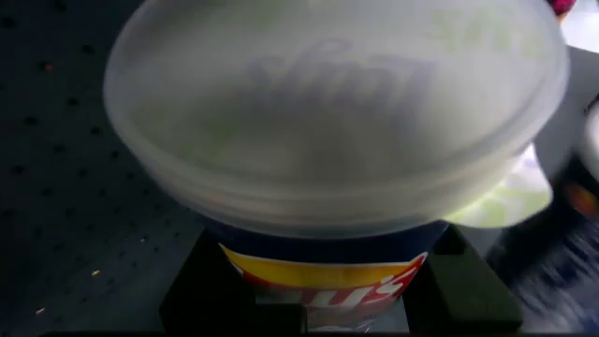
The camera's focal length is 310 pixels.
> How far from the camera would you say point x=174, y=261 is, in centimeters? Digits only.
33.7
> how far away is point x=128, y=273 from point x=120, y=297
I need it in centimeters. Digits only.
2.7
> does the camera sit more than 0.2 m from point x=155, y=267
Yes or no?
Yes.
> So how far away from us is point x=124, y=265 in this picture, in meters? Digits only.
0.301
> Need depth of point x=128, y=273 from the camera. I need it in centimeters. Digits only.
30.8
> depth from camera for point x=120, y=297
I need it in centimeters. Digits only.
31.0
